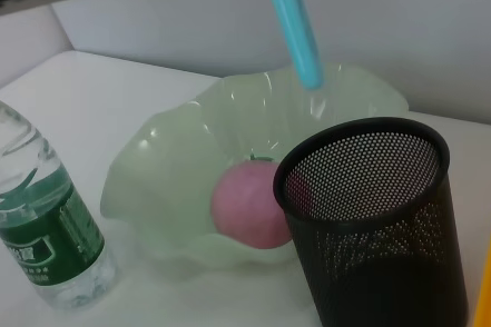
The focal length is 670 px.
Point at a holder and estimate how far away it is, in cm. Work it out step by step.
Pixel: (376, 245)
Opposite edges: (297, 253), (455, 234)
Span in the image = √((455 − 297)² + (253 − 234)²) = 159 px
Physical span ≈ 7.5 cm
Distance from the camera = focal length × physical span ÷ span in the image = 670 × 7.5 ÷ 159 = 31.6 cm
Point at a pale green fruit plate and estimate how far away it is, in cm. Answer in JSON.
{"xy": [147, 167], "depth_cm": 51.5}
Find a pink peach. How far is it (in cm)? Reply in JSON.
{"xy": [249, 206], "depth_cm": 41.7}
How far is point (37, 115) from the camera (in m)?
0.77
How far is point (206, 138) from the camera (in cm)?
54.2
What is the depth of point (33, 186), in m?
0.42
